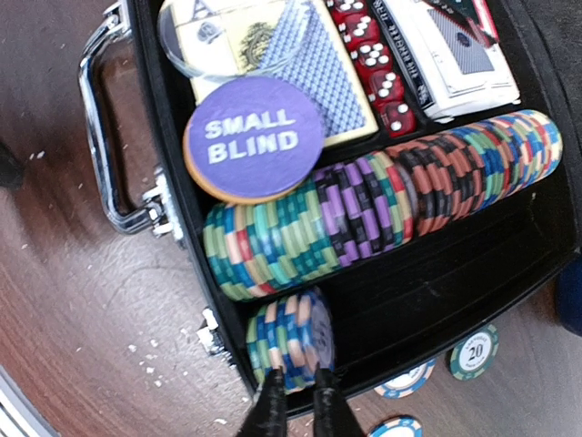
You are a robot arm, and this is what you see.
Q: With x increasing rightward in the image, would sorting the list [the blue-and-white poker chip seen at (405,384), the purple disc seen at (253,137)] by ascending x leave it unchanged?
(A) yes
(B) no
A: (B)
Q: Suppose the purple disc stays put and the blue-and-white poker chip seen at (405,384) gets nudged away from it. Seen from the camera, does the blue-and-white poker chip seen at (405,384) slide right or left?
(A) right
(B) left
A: (A)
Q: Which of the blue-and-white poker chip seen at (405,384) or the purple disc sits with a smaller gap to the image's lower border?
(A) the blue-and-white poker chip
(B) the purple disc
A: (A)
